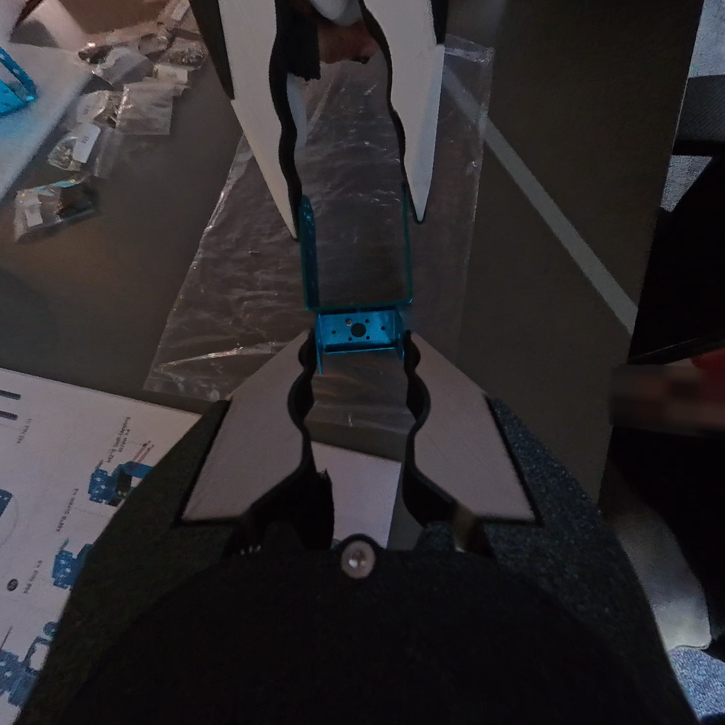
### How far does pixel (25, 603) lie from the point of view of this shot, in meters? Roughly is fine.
around 0.15 m

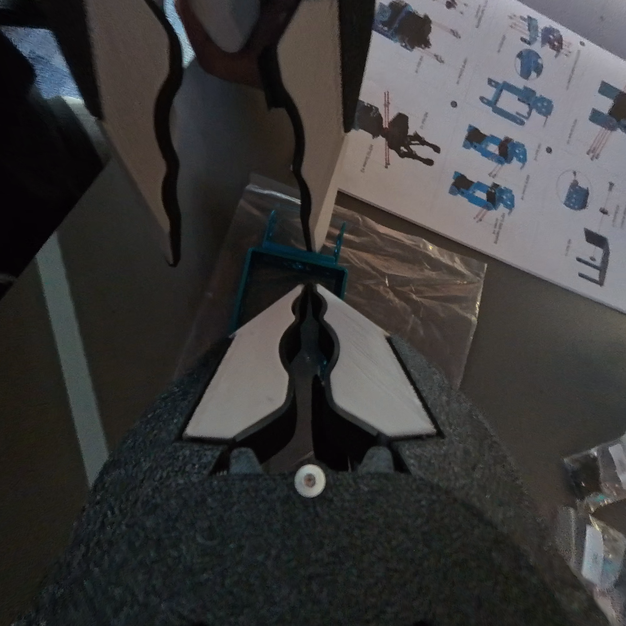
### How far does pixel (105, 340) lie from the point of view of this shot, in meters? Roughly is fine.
around 0.15 m

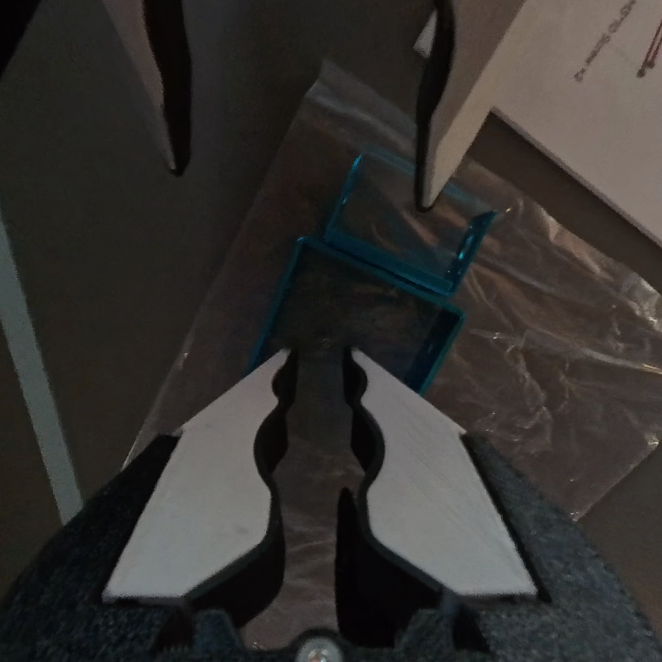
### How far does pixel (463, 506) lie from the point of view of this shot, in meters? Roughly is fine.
around 0.07 m

